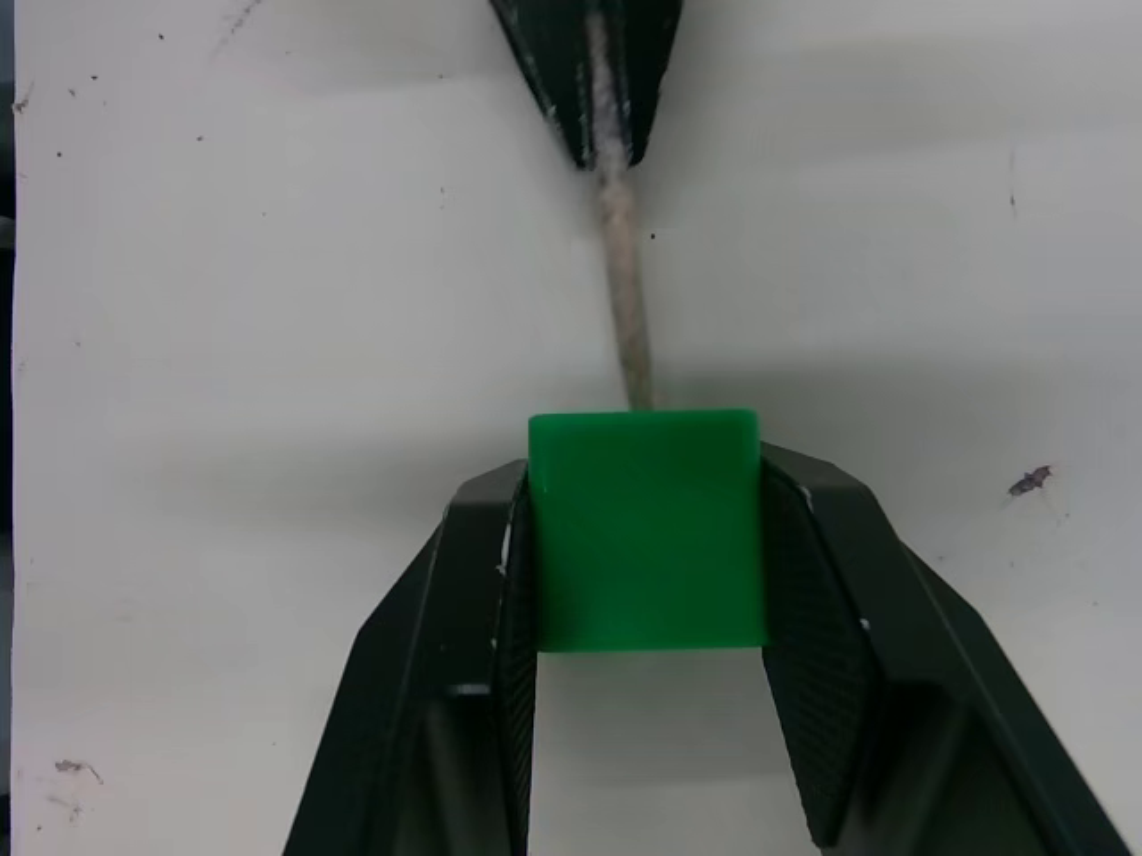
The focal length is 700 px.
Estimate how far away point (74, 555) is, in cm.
10.8
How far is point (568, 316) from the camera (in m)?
0.106
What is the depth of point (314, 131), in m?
0.113
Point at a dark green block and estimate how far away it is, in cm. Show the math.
Pixel: (645, 498)
Endpoints: (642, 412), (649, 647)
Size in the image = √((649 − 642)² + (647 − 412)²) = 235 px
Physical size ≈ 2.7 cm
Depth = focal length × physical size ÷ size in the image = 700 × 2.7 ÷ 235 = 8.0 cm
